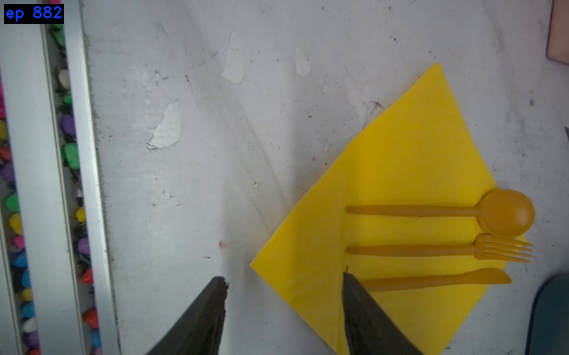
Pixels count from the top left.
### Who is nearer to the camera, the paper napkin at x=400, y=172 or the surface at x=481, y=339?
The paper napkin at x=400, y=172

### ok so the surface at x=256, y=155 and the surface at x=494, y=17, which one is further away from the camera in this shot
The surface at x=494, y=17

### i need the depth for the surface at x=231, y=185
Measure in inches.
5.3 inches

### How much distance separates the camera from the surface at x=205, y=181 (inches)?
5.1 inches

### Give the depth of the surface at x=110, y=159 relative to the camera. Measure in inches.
4.6 inches

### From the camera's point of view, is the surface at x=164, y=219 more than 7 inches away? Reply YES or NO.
NO

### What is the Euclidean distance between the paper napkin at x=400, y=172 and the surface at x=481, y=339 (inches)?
7.6 inches

